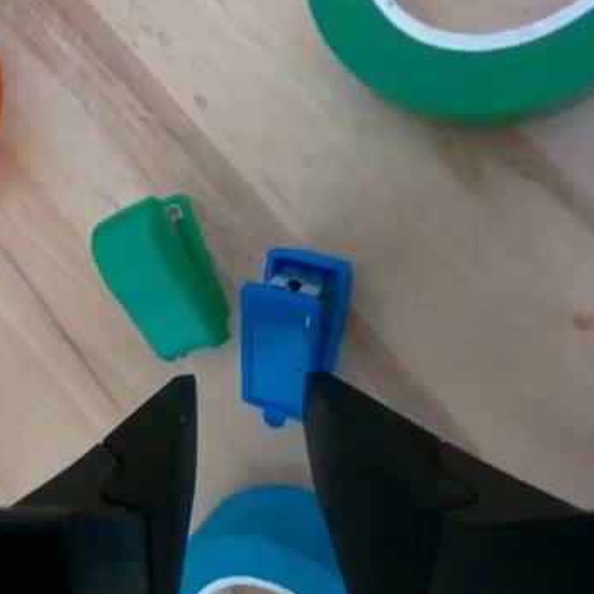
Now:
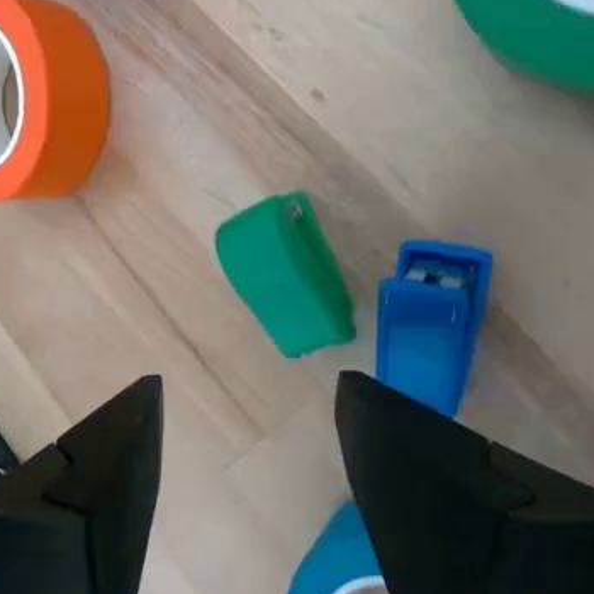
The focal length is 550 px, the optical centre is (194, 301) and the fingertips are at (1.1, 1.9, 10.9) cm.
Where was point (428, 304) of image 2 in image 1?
[287, 309]
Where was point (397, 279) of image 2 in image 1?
[261, 284]
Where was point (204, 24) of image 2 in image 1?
[96, 22]
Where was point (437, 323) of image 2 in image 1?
[296, 328]
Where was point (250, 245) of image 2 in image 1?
[125, 245]
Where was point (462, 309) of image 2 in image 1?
[318, 315]
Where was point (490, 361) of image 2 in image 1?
[351, 367]
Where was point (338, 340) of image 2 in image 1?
[210, 343]
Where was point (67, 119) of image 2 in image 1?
out of view
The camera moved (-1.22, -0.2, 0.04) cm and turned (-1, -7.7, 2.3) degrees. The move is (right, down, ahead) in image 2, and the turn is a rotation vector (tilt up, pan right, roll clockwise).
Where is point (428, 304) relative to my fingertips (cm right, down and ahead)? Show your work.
Same point in image 1: (287, 309)
Lens distortion: small
Corrected for the turn = (287, 309) rotated by (1, 7.7, -2.3) degrees = (365, 294)
Parallax in x = 365 − 428 = -63 px
Pixels from centre = 365 − 194 = 171 px
Depth = (focal length × move right − pixels from centre × move ahead) ÷ parallax = (550 × (-1.22) − 171 × 0.04) ÷ (-63) = (-671 − 6.84) ÷ (-63) = -677.84 ÷ (-63) = 10.8 cm
Right of the camera = (x − centre x) × depth ÷ focal length = (428 − 194) × 10.8 ÷ 550 = 4.6 cm
Down from the camera = (y − centre y) × depth ÷ focal length = (304 − 301) × 10.8 ÷ 550 = 0.1 cm
Offset = (right, down, depth) − fingertips = (4.6, 0.1, 10.8) − (1.1, 1.9, 10.9) = (3.5, -1.8, -0.1) cm
Between the fingers? maybe
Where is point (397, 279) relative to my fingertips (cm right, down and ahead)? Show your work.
Same point in image 1: (261, 284)
Lens distortion: small
Corrected for the turn = (261, 284) rotated by (1, 7.7, -2.3) degrees = (337, 270)
Parallax in x = 337 − 397 = -60 px
Pixels from centre = 337 − 194 = 143 px
Depth = (focal length × move right − pixels from centre × move ahead) ÷ parallax = (550 × (-1.22) − 143 × 0.04) ÷ (-60) = (-671 − 5.72) ÷ (-60) = -676.72 ÷ (-60) = 11.3 cm
Right of the camera = (x − centre x) × depth ÷ focal length = (397 − 194) × 11.3 ÷ 550 = 4.2 cm
Down from the camera = (y − centre y) × depth ÷ focal length = (279 − 301) × 11.3 ÷ 550 = -0.5 cm
Offset = (right, down, depth) − fingertips = (4.2, -0.5, 11.3) − (1.1, 1.9, 10.9) = (3.1, -2.4, 0.4) cm
Between the fingers? no
